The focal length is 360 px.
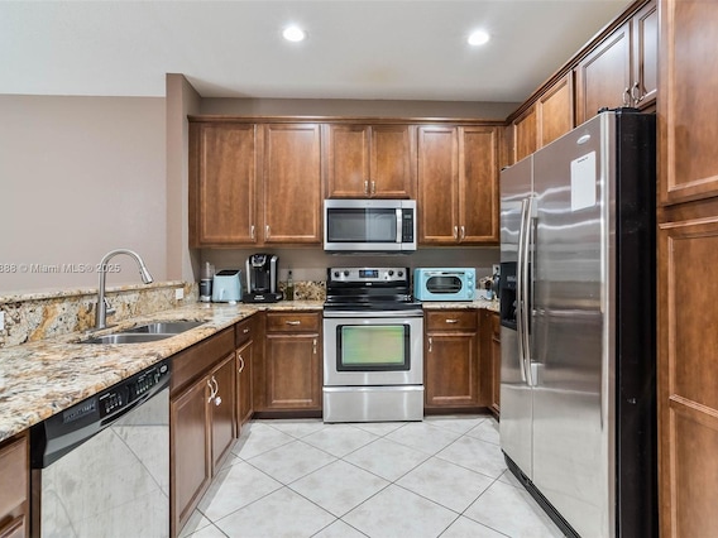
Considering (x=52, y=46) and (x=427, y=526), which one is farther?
(x=52, y=46)

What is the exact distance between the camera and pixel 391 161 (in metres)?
3.17

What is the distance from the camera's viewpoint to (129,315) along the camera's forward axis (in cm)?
224

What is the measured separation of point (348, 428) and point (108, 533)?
6.08 feet

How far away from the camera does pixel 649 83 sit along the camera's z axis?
1.70 metres

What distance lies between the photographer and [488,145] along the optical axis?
126 inches

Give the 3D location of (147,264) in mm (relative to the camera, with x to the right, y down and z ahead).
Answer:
(-2005, -41, 3419)

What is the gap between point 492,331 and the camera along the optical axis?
2756 millimetres

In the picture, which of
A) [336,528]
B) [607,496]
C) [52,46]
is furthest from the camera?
[52,46]

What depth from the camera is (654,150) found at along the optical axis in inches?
53.3

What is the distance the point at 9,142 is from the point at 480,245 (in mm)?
4449

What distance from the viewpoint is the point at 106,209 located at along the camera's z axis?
339 centimetres

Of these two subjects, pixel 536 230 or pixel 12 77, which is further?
pixel 12 77

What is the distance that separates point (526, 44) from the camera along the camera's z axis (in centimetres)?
253

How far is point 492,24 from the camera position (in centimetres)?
232

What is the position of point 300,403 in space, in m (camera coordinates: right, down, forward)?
(-0.47, 1.08, 2.87)

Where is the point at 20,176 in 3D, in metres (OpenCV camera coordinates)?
(-3.13, -0.86, 3.35)

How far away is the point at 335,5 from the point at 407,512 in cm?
284

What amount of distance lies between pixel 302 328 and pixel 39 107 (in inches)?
128

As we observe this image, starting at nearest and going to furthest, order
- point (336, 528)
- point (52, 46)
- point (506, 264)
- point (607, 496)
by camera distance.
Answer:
point (607, 496), point (336, 528), point (506, 264), point (52, 46)

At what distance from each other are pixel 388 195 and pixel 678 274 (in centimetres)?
224

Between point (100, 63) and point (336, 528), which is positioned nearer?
point (336, 528)

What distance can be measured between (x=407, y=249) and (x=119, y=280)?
8.92 feet
